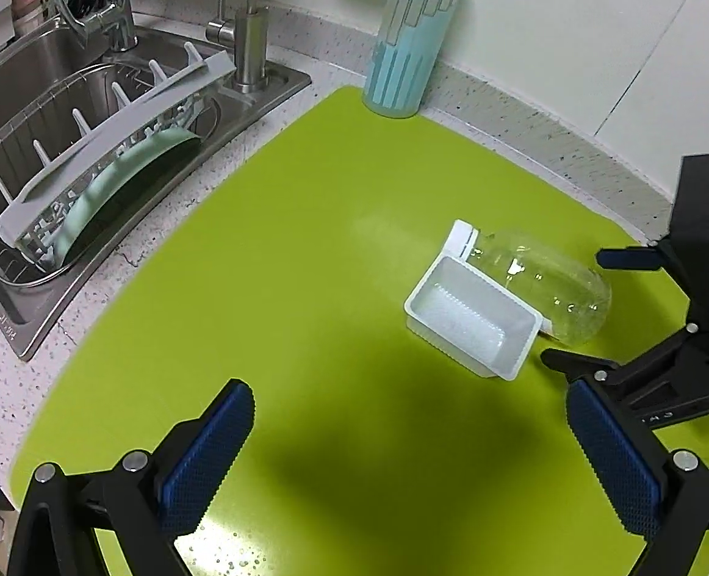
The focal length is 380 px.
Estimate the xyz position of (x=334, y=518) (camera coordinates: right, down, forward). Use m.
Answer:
(-0.015, 0.130, 0.184)

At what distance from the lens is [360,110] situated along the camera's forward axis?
35.9cm

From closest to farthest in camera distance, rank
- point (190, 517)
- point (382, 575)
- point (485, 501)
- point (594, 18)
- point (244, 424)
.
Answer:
point (190, 517), point (244, 424), point (382, 575), point (485, 501), point (594, 18)

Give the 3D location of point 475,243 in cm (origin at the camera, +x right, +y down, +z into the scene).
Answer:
(8.0, -2.9, 23.9)

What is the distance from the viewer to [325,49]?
391mm

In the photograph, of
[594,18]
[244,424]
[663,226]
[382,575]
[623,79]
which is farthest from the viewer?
[663,226]

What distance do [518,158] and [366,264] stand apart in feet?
0.756

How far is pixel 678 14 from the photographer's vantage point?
165 mm

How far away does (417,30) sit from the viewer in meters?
0.273

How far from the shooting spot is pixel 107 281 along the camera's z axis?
0.762 ft

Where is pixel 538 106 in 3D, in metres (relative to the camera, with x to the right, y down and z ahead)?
(0.187, -0.191, 0.324)

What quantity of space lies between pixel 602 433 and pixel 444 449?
0.487 feet

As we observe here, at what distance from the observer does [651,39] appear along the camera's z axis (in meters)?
0.203

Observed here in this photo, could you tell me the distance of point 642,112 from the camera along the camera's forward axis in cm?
26.1

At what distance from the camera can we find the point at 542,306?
0.237 m

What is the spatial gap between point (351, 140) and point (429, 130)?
0.291 ft

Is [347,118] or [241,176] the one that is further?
[347,118]

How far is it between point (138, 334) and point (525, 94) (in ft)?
1.342

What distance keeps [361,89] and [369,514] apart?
401 millimetres

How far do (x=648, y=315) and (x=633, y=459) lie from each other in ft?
1.055

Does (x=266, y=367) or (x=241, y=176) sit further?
(x=241, y=176)

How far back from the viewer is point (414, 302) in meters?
0.227

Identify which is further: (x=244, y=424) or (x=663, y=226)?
(x=663, y=226)
